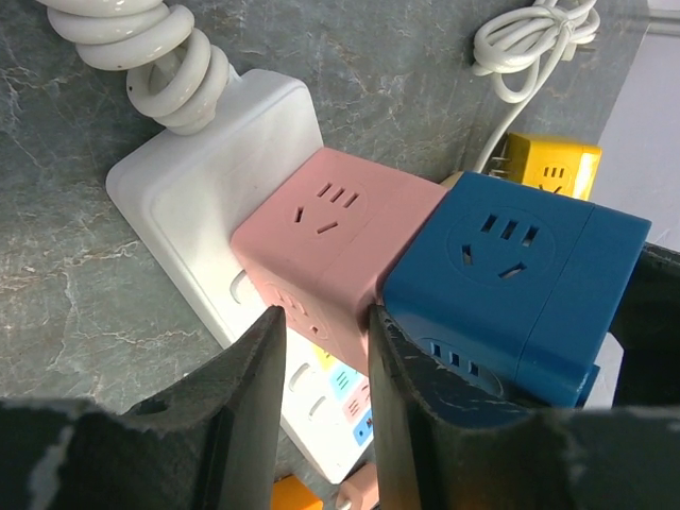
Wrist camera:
Query: Tell me whether the pink cube @ column 328, row 239 is closer to the camera than the spot at column 168, row 342.
A. No B. Yes
Result: B
Query: What's the camera's distance to the spot at column 197, row 260?
A. 160 mm B. 650 mm C. 407 mm D. 255 mm
Result: A
Query: If I drew a straight line from the pink cube @ column 328, row 239 to the spot at column 64, row 454, how long would it be?
A. 207 mm B. 76 mm C. 125 mm D. 46 mm
Result: C
Query: Could you tell me how far apart the spot at column 197, row 260 and the spot at column 643, row 366 really are?
A. 92 mm B. 181 mm
Result: B
Query: nearer the camera? the spot at column 643, row 366 or the spot at column 526, row 233
A. the spot at column 526, row 233 B. the spot at column 643, row 366
Result: A
Query: the depth at the spot at column 64, row 454?
A. 32 mm B. 56 mm
Result: A
Query: I'd like the distance from the camera to the spot at column 282, row 370.
A. 204 mm B. 130 mm
Result: B
Query: How far does the spot at column 175, row 97 lie from the point of view of this shot?
A. 588 mm B. 134 mm C. 281 mm D. 64 mm
Result: B
